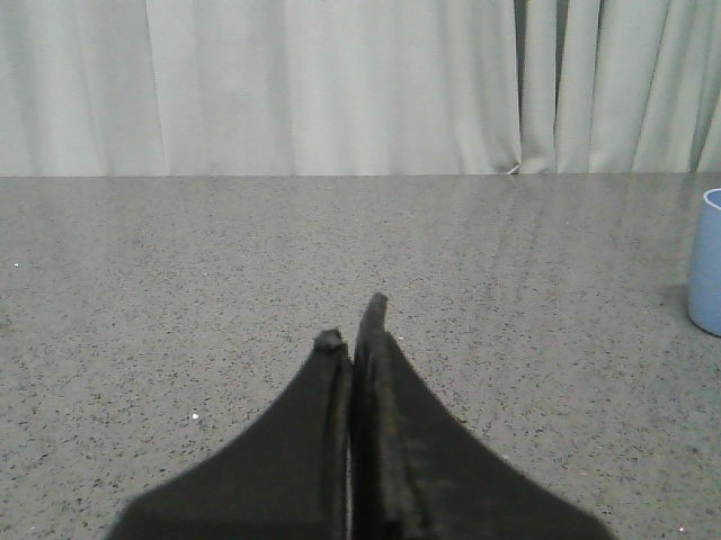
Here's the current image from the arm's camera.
Q1. Any idea how far pixel (x=336, y=84) is from pixel (x=659, y=39)?
[1] 0.97m
[2] 0.46m
A1. 2

Q2. Which of these two is further from the camera: pixel (x=336, y=84), pixel (x=301, y=393)?
[1] pixel (x=301, y=393)
[2] pixel (x=336, y=84)
A2. 2

Q3. 1m: is pixel (x=659, y=39) farther than that from the camera?
[1] Yes
[2] No
A3. 2

